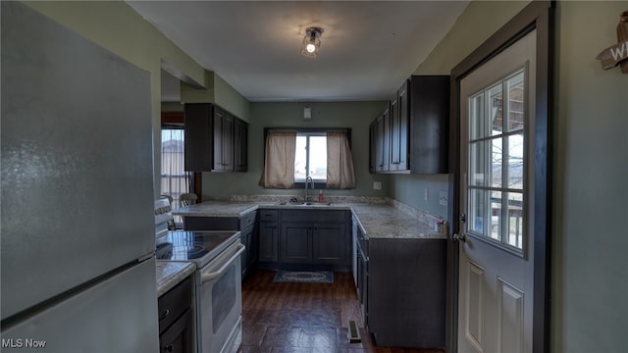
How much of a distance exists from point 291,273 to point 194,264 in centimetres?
278

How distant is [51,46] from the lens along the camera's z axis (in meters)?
0.59

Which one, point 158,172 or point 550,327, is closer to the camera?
point 550,327

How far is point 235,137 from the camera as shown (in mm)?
4152

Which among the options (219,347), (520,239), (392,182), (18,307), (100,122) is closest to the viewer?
(18,307)

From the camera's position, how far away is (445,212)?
228 cm

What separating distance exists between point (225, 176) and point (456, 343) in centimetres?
376

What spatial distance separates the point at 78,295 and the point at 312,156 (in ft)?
13.8

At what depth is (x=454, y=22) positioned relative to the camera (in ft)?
7.01

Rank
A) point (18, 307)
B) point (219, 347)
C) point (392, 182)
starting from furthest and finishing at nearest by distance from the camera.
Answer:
point (392, 182), point (219, 347), point (18, 307)

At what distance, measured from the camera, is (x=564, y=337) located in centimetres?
107

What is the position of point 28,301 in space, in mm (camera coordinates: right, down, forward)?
(-528, 232, 544)

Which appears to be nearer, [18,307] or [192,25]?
[18,307]

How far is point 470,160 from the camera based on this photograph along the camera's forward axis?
1862 mm

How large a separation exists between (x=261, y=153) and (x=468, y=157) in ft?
11.2

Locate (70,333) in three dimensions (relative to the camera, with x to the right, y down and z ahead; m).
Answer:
(-0.53, 0.34, 0.64)

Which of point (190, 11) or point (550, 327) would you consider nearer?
point (550, 327)

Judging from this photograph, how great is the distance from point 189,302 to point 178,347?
0.64 ft

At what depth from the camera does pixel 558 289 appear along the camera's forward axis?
1086 mm

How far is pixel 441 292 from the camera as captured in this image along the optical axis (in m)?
2.19

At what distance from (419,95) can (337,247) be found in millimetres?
2515

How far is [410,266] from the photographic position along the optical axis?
2.20 metres

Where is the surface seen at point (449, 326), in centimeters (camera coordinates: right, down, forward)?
(96, 106, 208)
